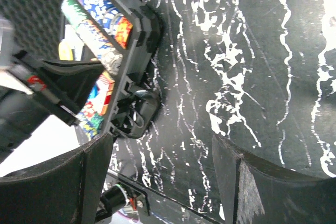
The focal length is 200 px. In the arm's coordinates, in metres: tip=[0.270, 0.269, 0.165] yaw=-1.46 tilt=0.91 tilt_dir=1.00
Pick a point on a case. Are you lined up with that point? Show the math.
Case: at (148, 108)
Spot straight below the gripper: (249, 98)
Offset right in the picture ~ -0.166 m
Offset up in the picture ~ -0.047 m
Picture right, in the arm's axes = (cos(yaw), sin(yaw)) = (cos(-1.46), sin(-1.46)) = (0.111, -0.994)
Picture up, in the arm's axes = (-sin(yaw), cos(yaw)) = (0.994, 0.111)
Move = offset right * picture right + offset up * picture up = -0.166 * (0.111, -0.994) + (-0.047) * (0.994, 0.111) = (-0.065, 0.160) m
New position = tip + move = (0.270, 0.269) + (-0.065, 0.160) = (0.205, 0.429) m
Distance to move = sqrt((-0.065)**2 + 0.160**2) = 0.173 m
Lined up (within 0.02 m)? 0.173 >= 0.02, so no
